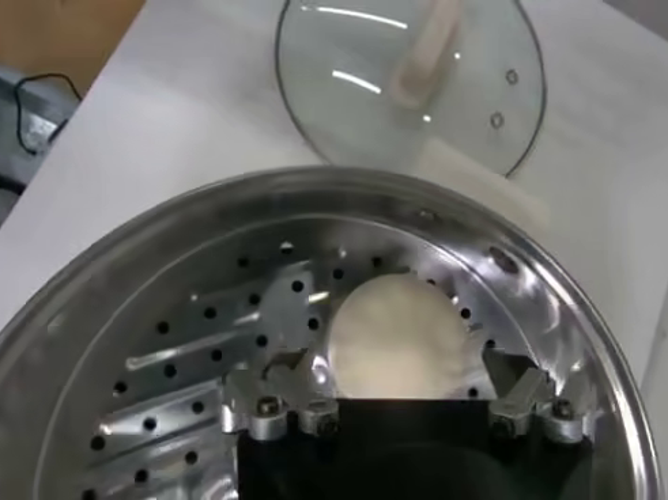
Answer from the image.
For the log: distance between the surface at 324,128 and the surface at 249,159?
[A] 3.6 centimetres
[B] 7.6 centimetres
[B] 7.6 centimetres
Farther one, the surface at 642,390 or the surface at 219,462?
[A] the surface at 219,462
[B] the surface at 642,390
[B] the surface at 642,390
From the viewpoint of this shot, is the surface at 249,159 under 20 centimetres away?
[A] No
[B] Yes
[A] No
What depth does the camera see the surface at 324,128 at?
[A] 22.2 centimetres
[B] 43.5 centimetres
[B] 43.5 centimetres
Between the surface at 253,38 and the surface at 138,449, which is at greater depth?
[A] the surface at 253,38
[B] the surface at 138,449
[A] the surface at 253,38
Judging from the image, how far is the surface at 138,449 from the surface at 253,38?
[A] 20.8 centimetres
[B] 120.4 centimetres
[C] 37.4 centimetres
[D] 67.1 centimetres
[C] 37.4 centimetres
the depth at the surface at 95,227?
[A] 40.3 centimetres
[B] 79.1 centimetres
[C] 10.5 centimetres
[D] 20.6 centimetres
[A] 40.3 centimetres
Measure the surface at 642,390 to the surface at 95,227, straight line.
[A] 54.3 centimetres
[B] 181.8 centimetres
[C] 99.3 centimetres
[A] 54.3 centimetres
